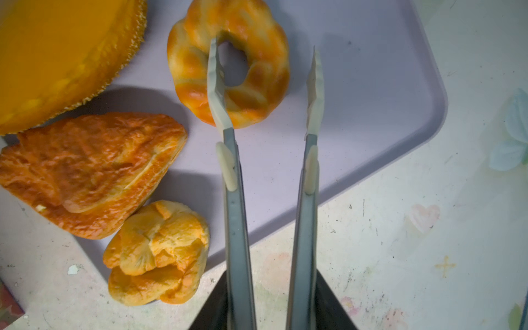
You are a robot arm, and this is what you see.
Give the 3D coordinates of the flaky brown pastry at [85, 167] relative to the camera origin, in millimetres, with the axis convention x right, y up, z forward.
(-130, 3, 131)

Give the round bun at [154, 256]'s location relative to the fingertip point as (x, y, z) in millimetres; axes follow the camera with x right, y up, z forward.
(-95, -15, 62)

